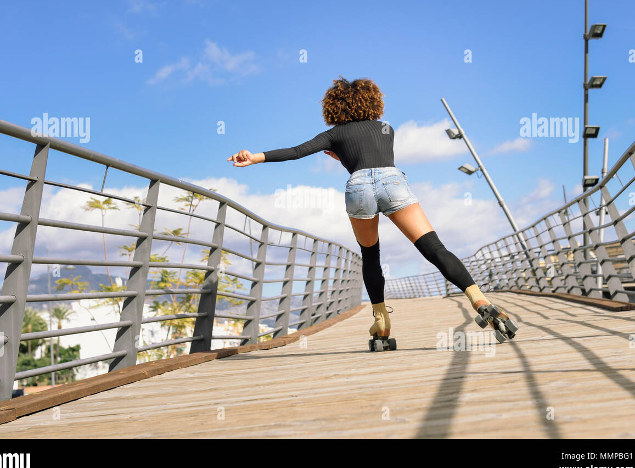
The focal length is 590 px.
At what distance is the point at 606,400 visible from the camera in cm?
204

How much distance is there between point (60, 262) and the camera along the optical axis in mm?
3055

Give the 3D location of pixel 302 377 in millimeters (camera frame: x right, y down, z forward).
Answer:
(-85, 792, 3271)

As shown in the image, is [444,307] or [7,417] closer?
[7,417]

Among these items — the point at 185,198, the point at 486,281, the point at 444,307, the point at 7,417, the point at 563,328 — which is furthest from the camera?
the point at 486,281

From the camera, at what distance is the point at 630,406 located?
6.31 ft

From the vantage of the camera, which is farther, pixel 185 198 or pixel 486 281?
pixel 486 281

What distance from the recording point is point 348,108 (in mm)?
4157

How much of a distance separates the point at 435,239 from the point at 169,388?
6.17ft

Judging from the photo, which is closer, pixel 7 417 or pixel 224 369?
pixel 7 417

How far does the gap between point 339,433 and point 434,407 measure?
16.7 inches

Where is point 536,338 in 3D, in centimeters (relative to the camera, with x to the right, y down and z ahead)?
(150, 71, 408)

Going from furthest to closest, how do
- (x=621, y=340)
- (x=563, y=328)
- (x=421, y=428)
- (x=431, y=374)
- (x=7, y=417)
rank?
(x=563, y=328) → (x=621, y=340) → (x=431, y=374) → (x=7, y=417) → (x=421, y=428)

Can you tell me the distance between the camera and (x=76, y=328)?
9.96ft

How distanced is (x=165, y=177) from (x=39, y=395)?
6.15 ft

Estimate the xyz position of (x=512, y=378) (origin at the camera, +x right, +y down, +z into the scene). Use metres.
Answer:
(0.83, 0.62, 2.56)

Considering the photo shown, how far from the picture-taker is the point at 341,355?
4.35 meters

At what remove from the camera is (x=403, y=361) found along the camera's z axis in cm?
356

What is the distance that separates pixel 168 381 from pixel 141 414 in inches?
40.3

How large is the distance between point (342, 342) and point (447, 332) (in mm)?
982

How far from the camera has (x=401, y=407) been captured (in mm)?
2192

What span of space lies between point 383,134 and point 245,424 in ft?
7.88

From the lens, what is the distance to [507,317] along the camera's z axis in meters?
3.64
